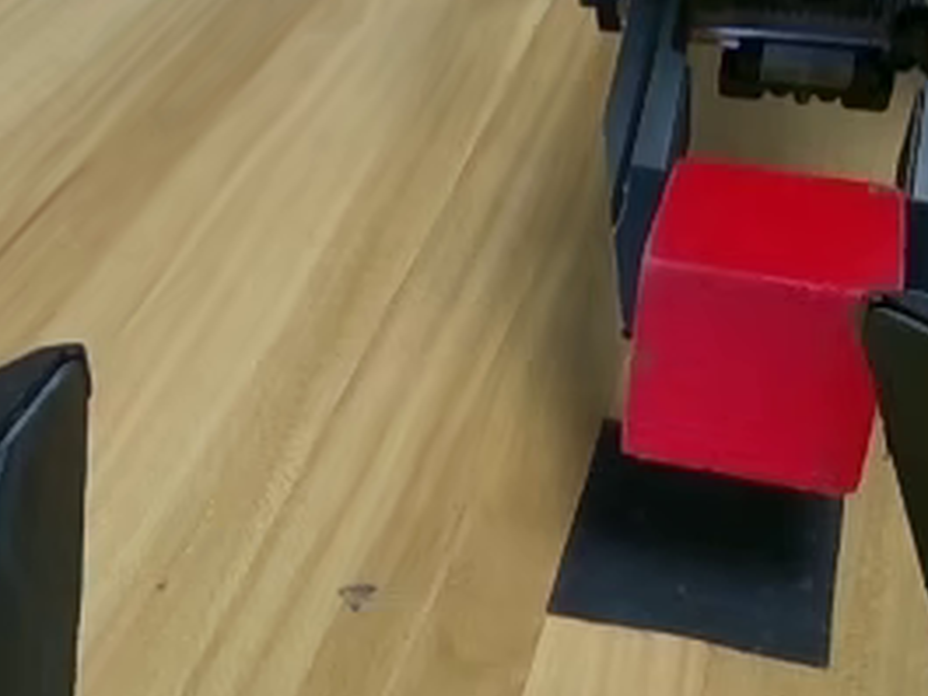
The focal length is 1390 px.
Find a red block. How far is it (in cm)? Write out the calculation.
Position in the image: (747, 372)
Edge pixels: (733, 473), (790, 174)
Apparent size = sqrt((790 - 733)**2 + (473 - 174)**2) = 304 px
Actual size ~ 5.4 cm
Distance from the camera = focal length * actual size / apparent size = 1390 * 5.4 / 304 = 24.7 cm
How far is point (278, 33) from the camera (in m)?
0.46
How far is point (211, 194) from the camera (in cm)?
38.2
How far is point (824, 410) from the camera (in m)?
0.23
